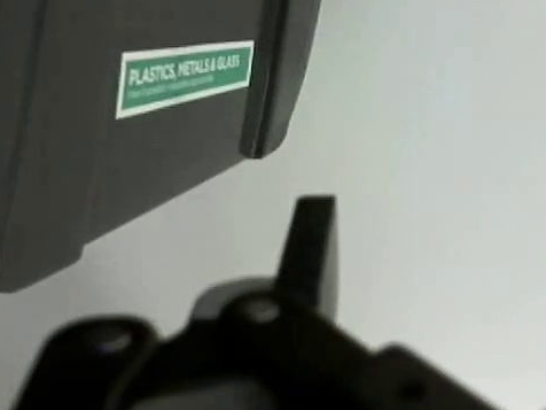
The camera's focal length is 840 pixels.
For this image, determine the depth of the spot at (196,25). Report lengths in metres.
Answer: About 0.476 metres
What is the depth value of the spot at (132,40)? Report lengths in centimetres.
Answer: About 40.8 centimetres
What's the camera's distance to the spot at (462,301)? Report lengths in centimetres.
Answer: About 80.6 centimetres
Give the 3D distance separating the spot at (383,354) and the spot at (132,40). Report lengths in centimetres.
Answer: About 33.3 centimetres
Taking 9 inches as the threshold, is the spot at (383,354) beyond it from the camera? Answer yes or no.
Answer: No
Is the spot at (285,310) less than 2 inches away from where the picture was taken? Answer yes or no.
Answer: No
